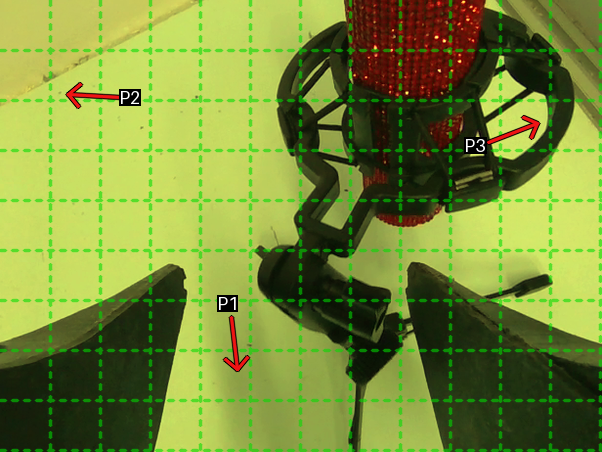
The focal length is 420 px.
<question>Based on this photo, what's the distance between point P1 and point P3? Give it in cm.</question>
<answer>28.3 cm</answer>
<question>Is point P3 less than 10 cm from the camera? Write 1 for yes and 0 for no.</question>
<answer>0</answer>
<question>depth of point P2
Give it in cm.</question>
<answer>48.1 cm</answer>
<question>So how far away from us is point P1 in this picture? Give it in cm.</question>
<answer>30.6 cm</answer>
